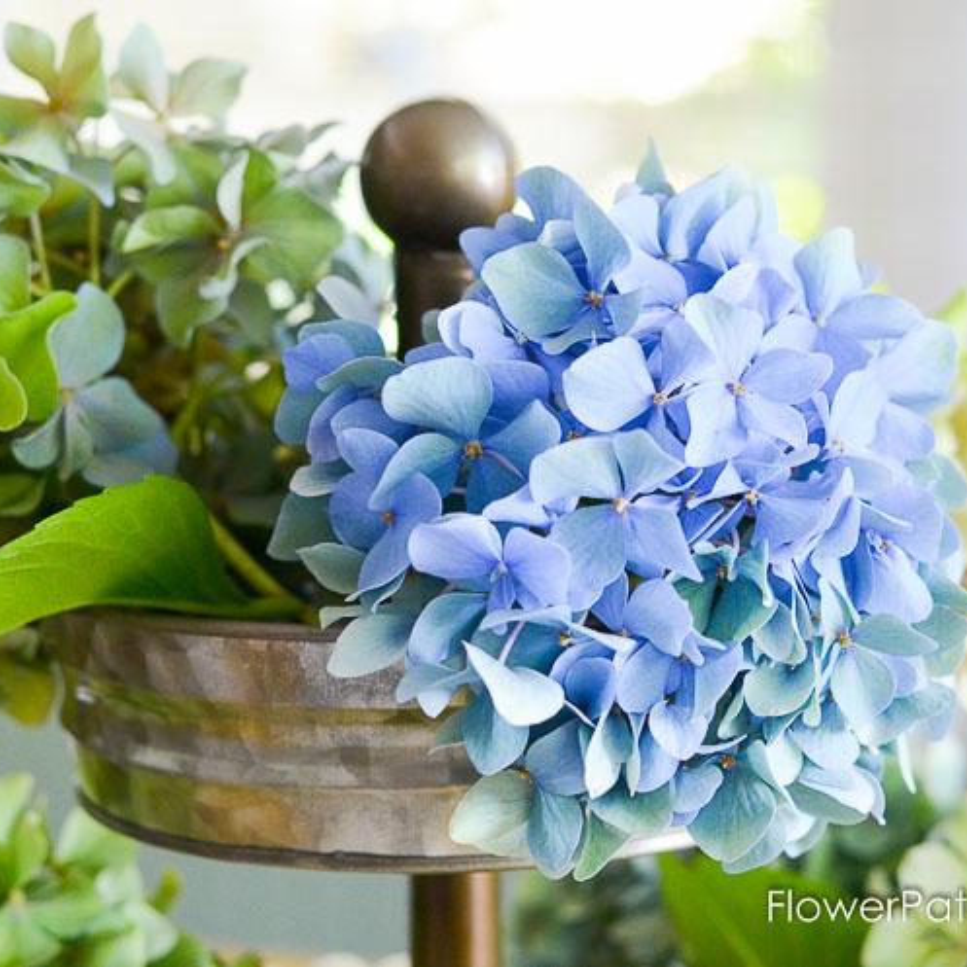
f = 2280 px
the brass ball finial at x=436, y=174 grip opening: 4.8 centimeters.
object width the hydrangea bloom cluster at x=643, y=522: 18.8 centimeters.
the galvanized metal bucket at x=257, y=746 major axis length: 18.8 centimeters.
